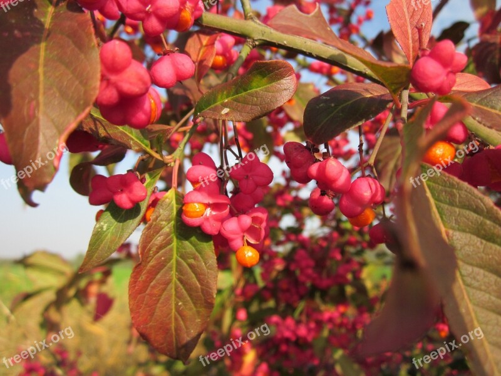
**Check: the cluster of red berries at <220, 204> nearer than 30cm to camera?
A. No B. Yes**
B

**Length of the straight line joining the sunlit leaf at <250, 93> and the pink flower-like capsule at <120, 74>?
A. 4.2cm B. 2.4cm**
A

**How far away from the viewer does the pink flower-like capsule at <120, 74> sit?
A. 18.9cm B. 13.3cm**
B

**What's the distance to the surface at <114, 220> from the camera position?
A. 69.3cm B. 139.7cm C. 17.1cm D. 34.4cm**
C

